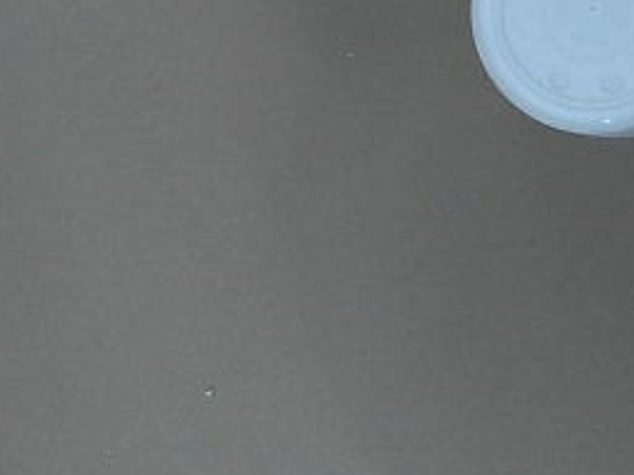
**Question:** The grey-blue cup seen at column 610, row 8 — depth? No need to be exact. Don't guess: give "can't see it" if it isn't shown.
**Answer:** 0.25 meters

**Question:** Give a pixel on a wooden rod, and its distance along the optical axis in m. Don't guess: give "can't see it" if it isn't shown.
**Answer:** can't see it

